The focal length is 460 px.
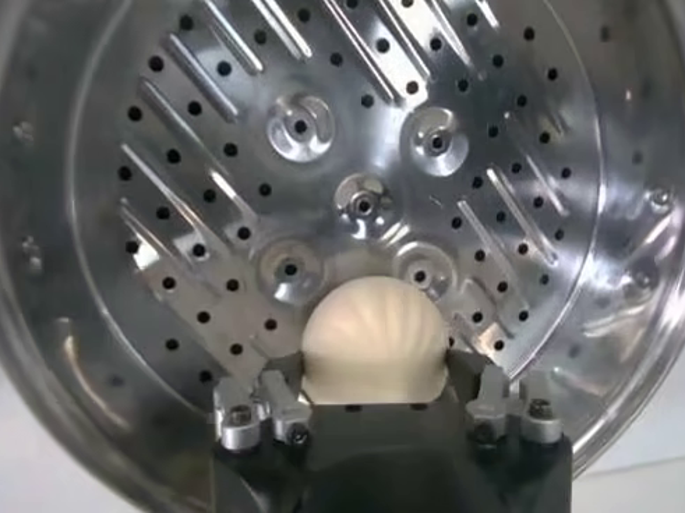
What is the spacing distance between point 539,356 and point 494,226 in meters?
0.09

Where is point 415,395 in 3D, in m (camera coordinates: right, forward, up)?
(0.036, 0.223, -0.068)

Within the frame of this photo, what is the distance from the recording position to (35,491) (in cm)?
40.3

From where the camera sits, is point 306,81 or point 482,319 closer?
point 306,81

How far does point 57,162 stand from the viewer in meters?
0.20

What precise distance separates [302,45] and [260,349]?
157mm

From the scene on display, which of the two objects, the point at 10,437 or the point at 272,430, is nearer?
the point at 272,430

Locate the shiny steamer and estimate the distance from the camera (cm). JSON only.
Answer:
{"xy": [43, 280], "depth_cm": 19.2}

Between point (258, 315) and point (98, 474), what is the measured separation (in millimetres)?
102

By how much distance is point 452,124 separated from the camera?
243 millimetres

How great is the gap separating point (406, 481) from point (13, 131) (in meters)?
0.17

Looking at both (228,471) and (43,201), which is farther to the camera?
(43,201)

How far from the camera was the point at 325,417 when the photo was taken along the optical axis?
16.2cm

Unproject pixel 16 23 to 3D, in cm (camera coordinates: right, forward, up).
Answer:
(-10.1, 14.8, 7.3)

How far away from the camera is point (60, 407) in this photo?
17.0 cm

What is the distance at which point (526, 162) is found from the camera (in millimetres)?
254

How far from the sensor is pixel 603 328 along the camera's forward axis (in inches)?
9.49

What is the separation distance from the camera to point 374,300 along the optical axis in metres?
0.23
